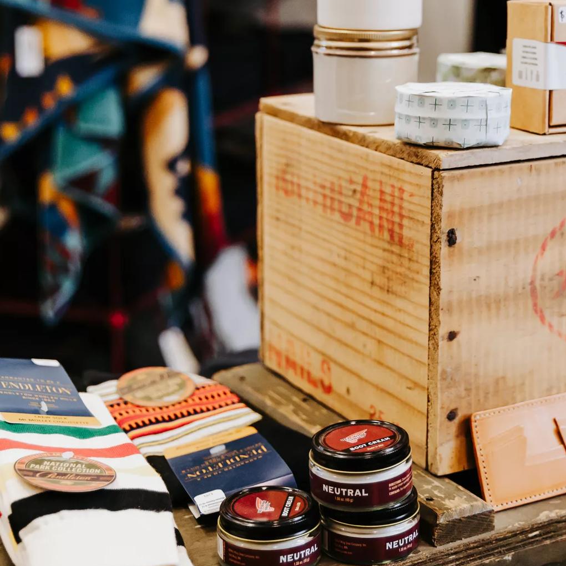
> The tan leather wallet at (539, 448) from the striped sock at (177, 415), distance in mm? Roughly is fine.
It comes to 269 mm.
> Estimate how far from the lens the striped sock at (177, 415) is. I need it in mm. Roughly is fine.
The camera is 1172 mm from the striped sock at (177, 415).
